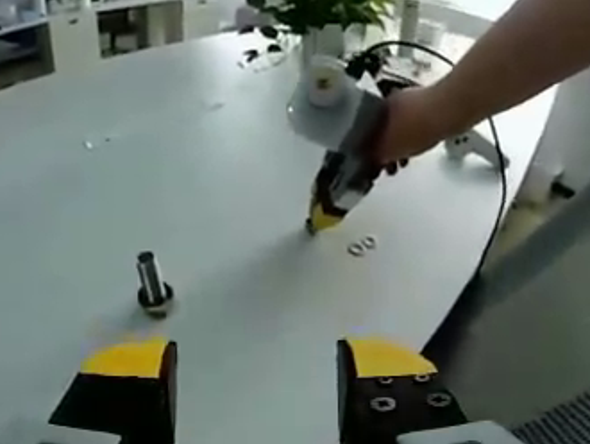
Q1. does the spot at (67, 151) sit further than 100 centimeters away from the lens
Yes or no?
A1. no

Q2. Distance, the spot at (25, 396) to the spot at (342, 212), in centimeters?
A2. 35.3 centimeters

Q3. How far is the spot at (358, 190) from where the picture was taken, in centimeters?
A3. 36.4 centimeters

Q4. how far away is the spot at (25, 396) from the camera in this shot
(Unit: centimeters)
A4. 24.1 centimeters

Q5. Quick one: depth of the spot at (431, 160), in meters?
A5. 0.621 meters

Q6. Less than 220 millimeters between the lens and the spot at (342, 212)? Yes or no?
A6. no

